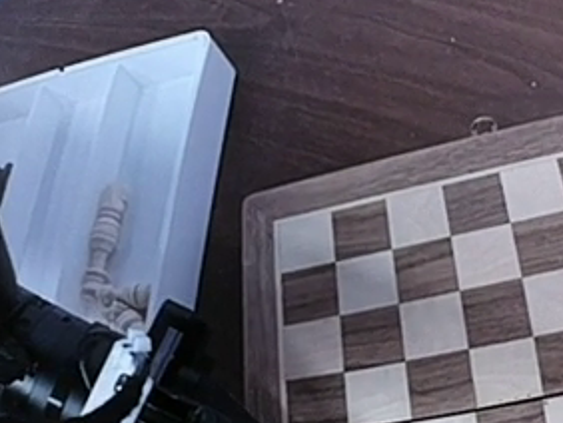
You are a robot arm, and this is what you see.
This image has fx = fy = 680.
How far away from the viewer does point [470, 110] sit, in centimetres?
38.7
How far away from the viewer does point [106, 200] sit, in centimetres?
45.5
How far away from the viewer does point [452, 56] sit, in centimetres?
41.0
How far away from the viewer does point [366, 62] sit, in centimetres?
43.6
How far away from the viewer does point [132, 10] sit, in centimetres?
57.5
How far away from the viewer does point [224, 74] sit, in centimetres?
46.3
